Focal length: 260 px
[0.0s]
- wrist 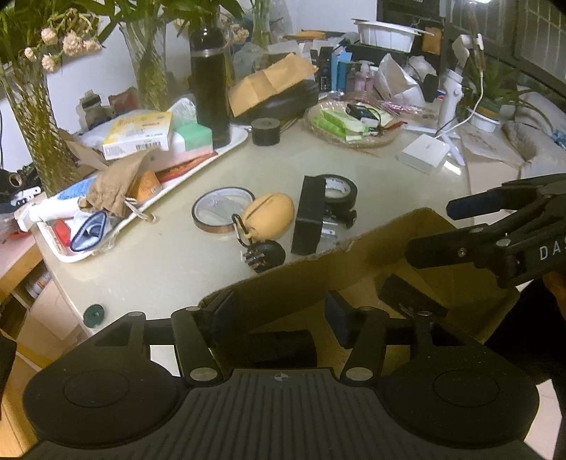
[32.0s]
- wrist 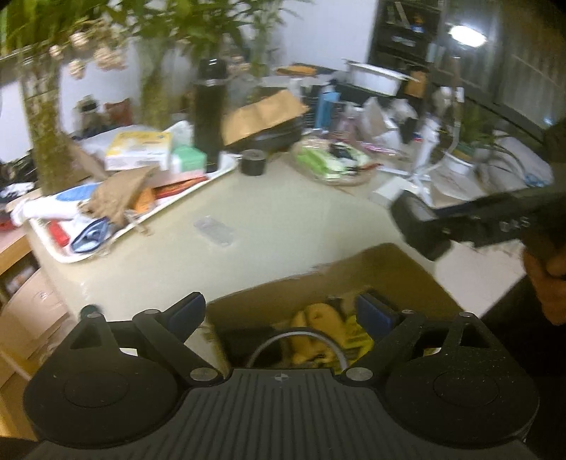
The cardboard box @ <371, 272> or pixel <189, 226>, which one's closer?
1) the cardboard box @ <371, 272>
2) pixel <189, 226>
1)

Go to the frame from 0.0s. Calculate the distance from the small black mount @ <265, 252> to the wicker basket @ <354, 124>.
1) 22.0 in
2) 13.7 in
2)

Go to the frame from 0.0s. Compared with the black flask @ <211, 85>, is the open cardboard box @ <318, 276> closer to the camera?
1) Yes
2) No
1)

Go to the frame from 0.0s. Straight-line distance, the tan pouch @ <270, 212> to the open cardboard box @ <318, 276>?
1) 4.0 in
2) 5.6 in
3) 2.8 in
1)

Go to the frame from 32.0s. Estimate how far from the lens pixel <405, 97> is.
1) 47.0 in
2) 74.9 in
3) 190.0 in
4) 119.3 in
1)

